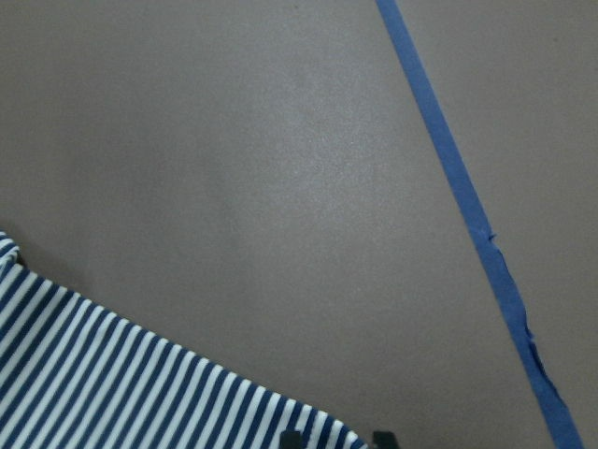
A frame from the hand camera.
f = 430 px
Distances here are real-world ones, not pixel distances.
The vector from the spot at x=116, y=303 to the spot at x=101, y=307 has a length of 0.6cm.
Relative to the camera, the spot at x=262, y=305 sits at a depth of 18.0cm.
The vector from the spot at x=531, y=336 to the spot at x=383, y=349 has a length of 6.0cm.
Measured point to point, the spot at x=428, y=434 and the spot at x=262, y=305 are 8.0cm apart.
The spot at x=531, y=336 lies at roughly 17.3cm from the camera.
